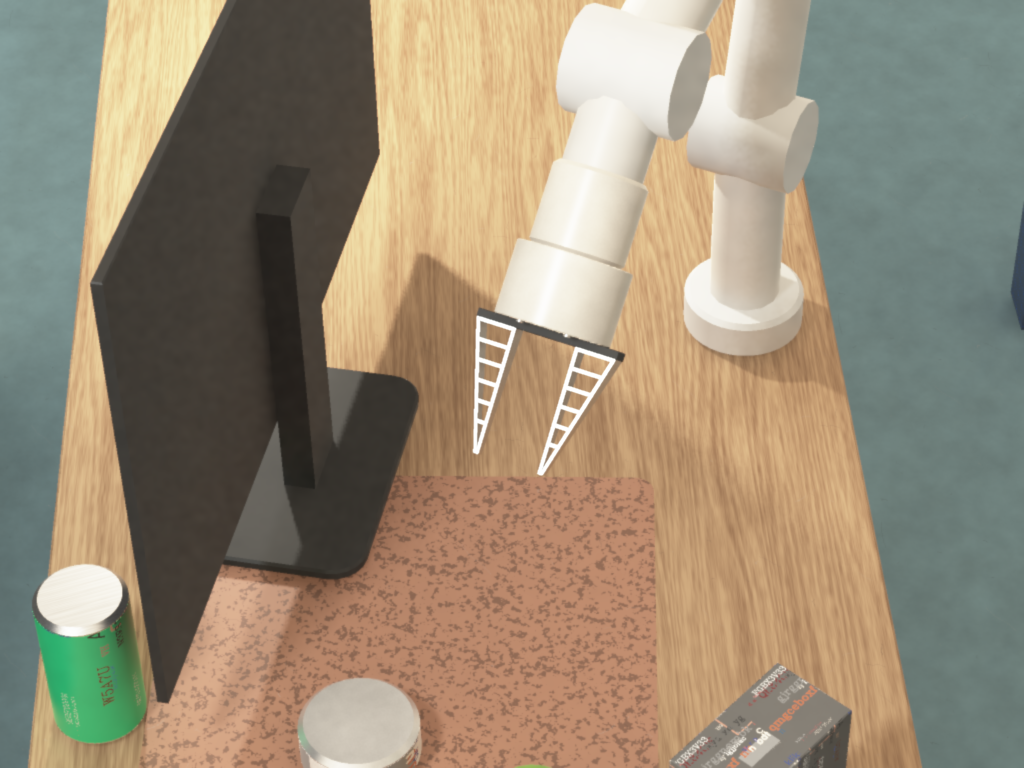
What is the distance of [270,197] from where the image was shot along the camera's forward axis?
1.91 m

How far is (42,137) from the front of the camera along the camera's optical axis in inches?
153.03

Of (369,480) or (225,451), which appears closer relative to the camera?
(225,451)

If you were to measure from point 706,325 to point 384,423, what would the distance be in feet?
0.90

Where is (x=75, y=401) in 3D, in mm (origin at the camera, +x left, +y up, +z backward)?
(349, -14, -2173)

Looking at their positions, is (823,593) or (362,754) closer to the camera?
(362,754)

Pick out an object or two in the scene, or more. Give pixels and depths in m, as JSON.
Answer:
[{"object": "monitor", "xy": [247, 321], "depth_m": 1.922}]

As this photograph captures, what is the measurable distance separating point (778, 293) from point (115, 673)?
65.1 centimetres

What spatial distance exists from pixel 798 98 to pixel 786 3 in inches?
3.57

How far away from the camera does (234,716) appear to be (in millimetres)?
1931

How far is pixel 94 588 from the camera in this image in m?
1.86

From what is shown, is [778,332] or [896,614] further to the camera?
[896,614]

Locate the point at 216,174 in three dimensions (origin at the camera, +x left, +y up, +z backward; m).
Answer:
(0.195, 0.138, -1.795)

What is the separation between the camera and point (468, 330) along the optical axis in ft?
7.31

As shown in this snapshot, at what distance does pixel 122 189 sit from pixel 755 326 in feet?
1.91

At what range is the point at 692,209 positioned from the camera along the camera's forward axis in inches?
91.99

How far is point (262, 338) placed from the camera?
6.462ft

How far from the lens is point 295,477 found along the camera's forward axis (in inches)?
81.78
